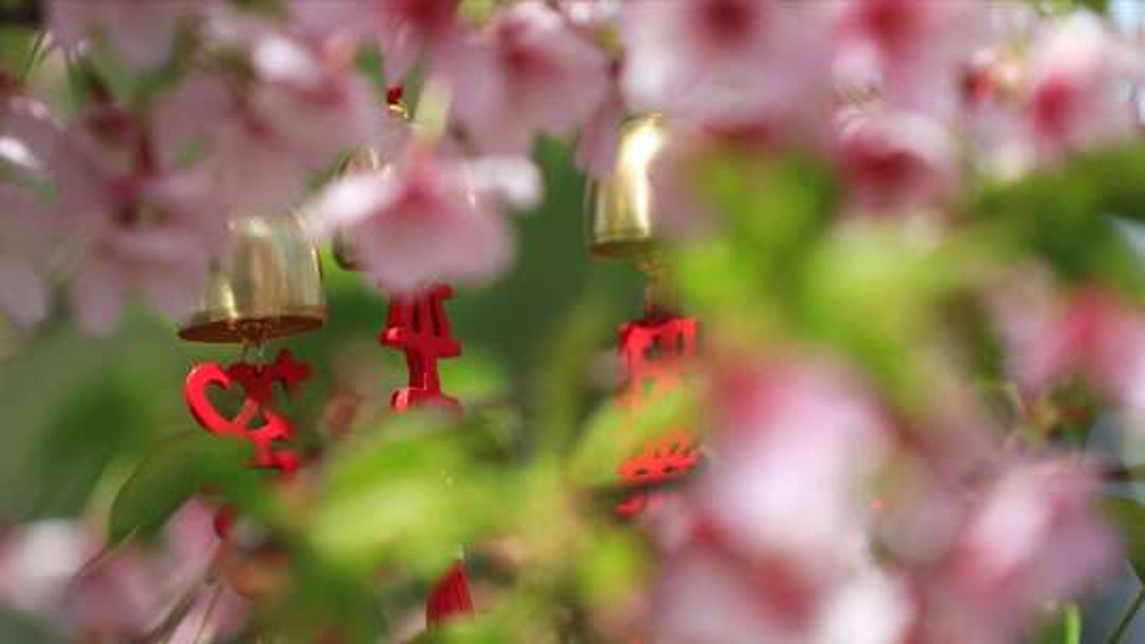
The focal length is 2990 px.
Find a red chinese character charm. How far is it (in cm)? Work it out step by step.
Location: (423, 386)
Opposite edges: (418, 297), (448, 619)
Apparent size = √((448 - 418)² + (619 - 297)²) = 323 px
Actual size ≈ 8.7 cm
Distance = focal length × actual size / apparent size = 2990 × 8.7 / 323 = 80.5 cm
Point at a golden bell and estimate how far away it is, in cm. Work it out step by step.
Location: (261, 287)
Opposite edges: (208, 342), (306, 238)
Apparent size = √((306 - 208)² + (342 - 238)²) = 143 px
Actual size ≈ 3.8 cm
Distance = focal length × actual size / apparent size = 2990 × 3.8 / 143 = 79.5 cm
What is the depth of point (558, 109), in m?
0.599
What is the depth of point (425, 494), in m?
0.453
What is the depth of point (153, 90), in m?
0.596
